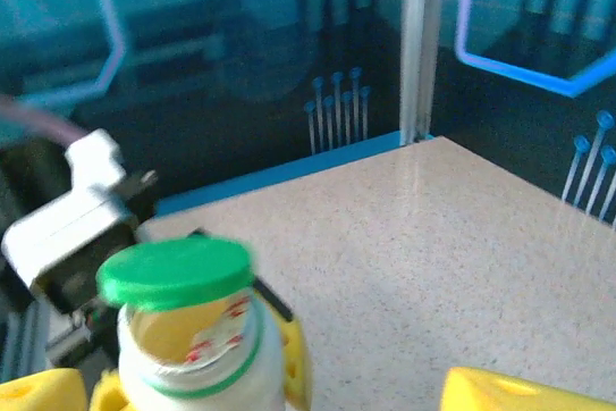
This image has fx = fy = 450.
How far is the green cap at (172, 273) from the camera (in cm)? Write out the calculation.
Real size ≈ 3.9 cm
Opposite edges: (97, 286), (251, 260)
Size in pixels = √((251 − 97)² + (286 − 260)²) = 156 px
Depth = focal length × real size / size in pixels = 450 × 3.9 / 156 = 11.2 cm
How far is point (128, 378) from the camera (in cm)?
12.8
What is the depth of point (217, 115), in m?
0.744
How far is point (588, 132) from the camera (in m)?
0.553
